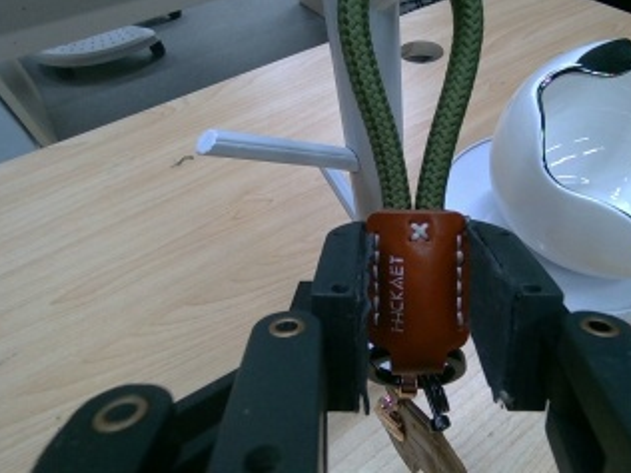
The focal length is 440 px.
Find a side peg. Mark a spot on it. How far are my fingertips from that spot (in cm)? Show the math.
Where the fingertips would meet: at (410, 262), depth: about 11.4 cm
Side peg: at (274, 150), depth: about 12.5 cm
Forward = object depth - fingertip depth = 12.5 - 11.4 = 1.1 cm
Right of the fingertips: about -3.8 cm
Down from the fingertips: about -3.1 cm
Total distance = sqrt(forward^2 + right^2 + down^2) = sqrt(1.1^2 + (-3.8)^2 + (-3.1)^2) = 5.0 cm
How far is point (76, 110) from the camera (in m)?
1.544
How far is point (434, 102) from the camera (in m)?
0.404
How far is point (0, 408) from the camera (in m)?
0.233
